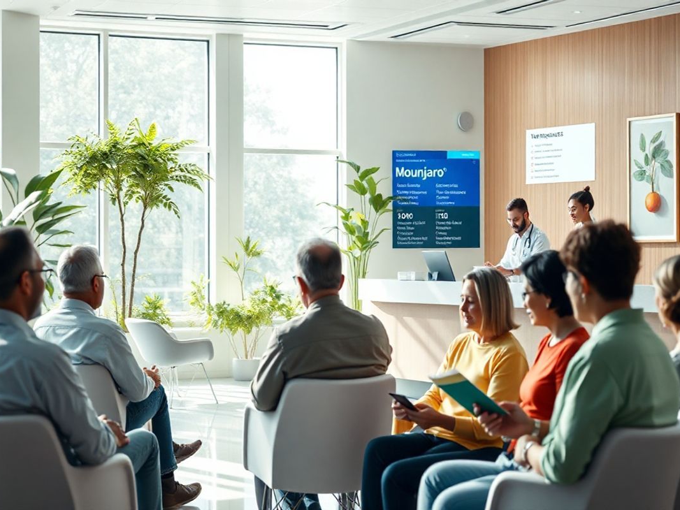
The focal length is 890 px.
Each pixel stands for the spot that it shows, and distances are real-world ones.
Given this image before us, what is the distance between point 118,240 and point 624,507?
27.1 feet

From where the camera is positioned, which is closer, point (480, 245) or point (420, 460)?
point (420, 460)

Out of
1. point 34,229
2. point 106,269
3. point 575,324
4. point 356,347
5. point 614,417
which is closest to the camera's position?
point 614,417

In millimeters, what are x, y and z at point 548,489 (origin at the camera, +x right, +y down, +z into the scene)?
(542, 610, 2302)

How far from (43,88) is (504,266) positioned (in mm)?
5226

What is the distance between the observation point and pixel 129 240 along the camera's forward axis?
988cm

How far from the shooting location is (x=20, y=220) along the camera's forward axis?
20.7 feet

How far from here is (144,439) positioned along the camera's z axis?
11.5 feet

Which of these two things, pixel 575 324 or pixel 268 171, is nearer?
pixel 575 324

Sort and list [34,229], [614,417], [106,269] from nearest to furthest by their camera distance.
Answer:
[614,417] → [34,229] → [106,269]

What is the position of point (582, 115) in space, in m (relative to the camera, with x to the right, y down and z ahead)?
(2.68, -1.55, 9.78)

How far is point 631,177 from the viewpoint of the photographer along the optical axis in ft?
30.4

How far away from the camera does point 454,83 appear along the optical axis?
1069 centimetres

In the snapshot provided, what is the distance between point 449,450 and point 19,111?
23.1ft

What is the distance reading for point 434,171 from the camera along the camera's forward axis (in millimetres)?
10577

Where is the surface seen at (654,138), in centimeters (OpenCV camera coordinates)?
(322, -119, 903)

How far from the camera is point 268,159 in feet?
34.1

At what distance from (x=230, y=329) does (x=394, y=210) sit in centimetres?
244

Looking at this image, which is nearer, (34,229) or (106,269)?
(34,229)

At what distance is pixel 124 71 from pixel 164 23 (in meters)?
0.75

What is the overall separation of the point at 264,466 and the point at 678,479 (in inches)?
65.7

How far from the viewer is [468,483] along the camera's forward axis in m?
2.67

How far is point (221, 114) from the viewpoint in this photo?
10007 mm
